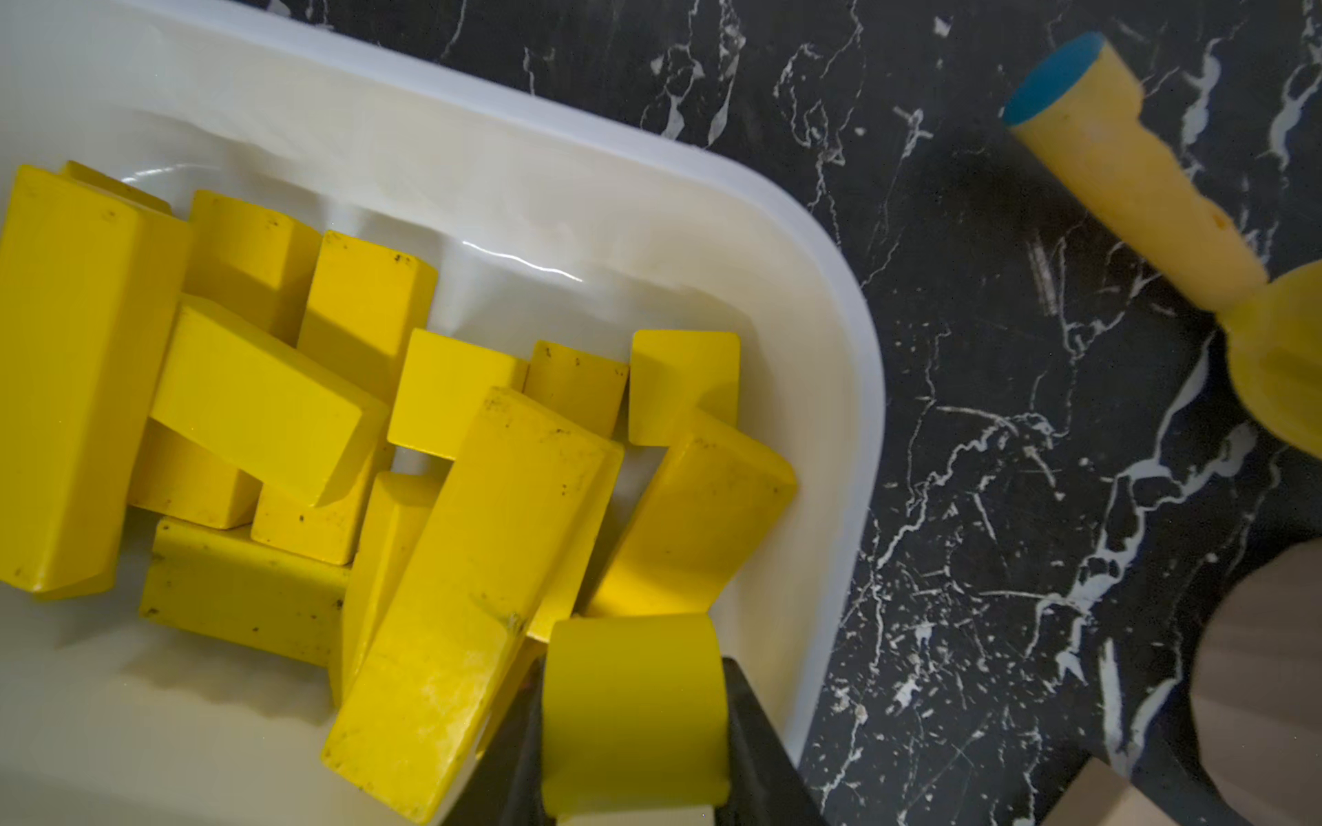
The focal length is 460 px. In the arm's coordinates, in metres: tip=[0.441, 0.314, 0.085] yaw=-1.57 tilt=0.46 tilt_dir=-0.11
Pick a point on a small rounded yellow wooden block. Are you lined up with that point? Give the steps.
Small rounded yellow wooden block: at (632, 731)
Going straight down, the gripper lands at: (644, 683)
Offset right in the picture ≈ -0.003 m
Offset up in the picture ≈ 0.002 m
Picture right, in the arm's axes = (cos(yaw), sin(yaw)) = (cos(-1.57), sin(-1.57)) = (0.001, -1.000)
Picture up, in the arm's axes = (-sin(yaw), cos(yaw)) = (1.000, 0.001)
Move = offset right × picture right + offset up × picture up = -0.003 × (0.001, -1.000) + 0.002 × (1.000, 0.001) = (0.002, 0.003) m
Target = tip + move = (0.441, 0.314) + (0.002, 0.003) = (0.443, 0.317) m
Length of the move = √(0.002² + 0.003²) = 0.004 m
Lined up (within 0.02 m)? 0.004 < 0.02, so yes
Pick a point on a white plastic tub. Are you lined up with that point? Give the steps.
White plastic tub: at (821, 343)
Going straight down, the gripper lands at: (644, 683)
Offset right in the picture ≈ 0.039 m
Offset up in the picture ≈ 0.067 m
Picture right, in the arm's axes = (cos(yaw), sin(yaw)) = (cos(-1.57), sin(-1.57)) = (0.001, -1.000)
Picture up, in the arm's axes = (-sin(yaw), cos(yaw)) = (1.000, 0.001)
Move = offset right × picture right + offset up × picture up = 0.039 × (0.001, -1.000) + 0.067 × (1.000, 0.001) = (0.067, -0.039) m
Target = tip + move = (0.441, 0.314) + (0.067, -0.039) = (0.508, 0.275) m
Length of the move = √(0.067² + (-0.039)²) = 0.078 m
Lined up (within 0.02 m)? 0.078 ≥ 0.02, so no
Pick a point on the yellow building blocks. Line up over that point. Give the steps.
Yellow building blocks: at (500, 515)
Going straight down, the gripper lands at: (644, 683)
Offset right in the picture ≈ -0.032 m
Offset up in the picture ≈ 0.030 m
Picture right, in the arm's axes = (cos(yaw), sin(yaw)) = (cos(-1.57), sin(-1.57)) = (0.001, -1.000)
Picture up, in the arm's axes = (-sin(yaw), cos(yaw)) = (1.000, 0.001)
Move = offset right × picture right + offset up × picture up = -0.032 × (0.001, -1.000) + 0.030 × (1.000, 0.001) = (0.030, 0.032) m
Target = tip + move = (0.441, 0.314) + (0.030, 0.032) = (0.471, 0.346) m
Length of the move = √(0.030² + 0.032²) = 0.044 m
Lined up before moving (within 0.02 m)? 0.044 ≥ 0.02, so no
